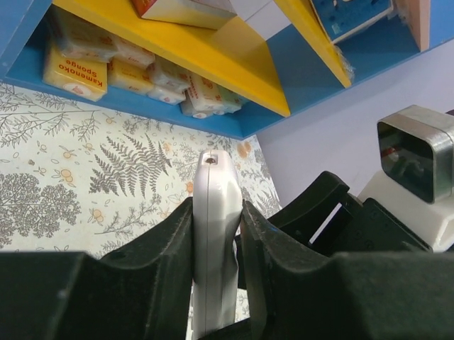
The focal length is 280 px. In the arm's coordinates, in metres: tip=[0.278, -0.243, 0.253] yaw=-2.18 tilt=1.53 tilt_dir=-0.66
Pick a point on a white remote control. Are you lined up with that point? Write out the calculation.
White remote control: at (218, 198)
Going straight down, the gripper lands at: (32, 278)
Offset right in the picture ≈ -0.027 m (measured in the arm's xy plane; from this camera angle, the point appears right of the landing spot)
Offset up in the picture ≈ -0.016 m (measured in the arm's xy plane; from this camera angle, the point appears above the landing spot)
Picture right, in the arm's axes = (cos(yaw), sin(yaw)) = (cos(-2.18), sin(-2.18)) = (-0.572, -0.820)
Picture up, in the arm's axes = (-sin(yaw), cos(yaw)) = (0.820, -0.572)
Move = offset right · picture right + offset up · picture up = -0.027 · (-0.572, -0.820) + (-0.016) · (0.820, -0.572) = (0.002, 0.031) m
New position = tip + move = (0.278, -0.243) + (0.002, 0.031) = (0.280, -0.212) m
Distance to move = √(0.002² + 0.031²) = 0.031 m
Lined up (within 0.02 m)? 0.031 ≥ 0.02, so no
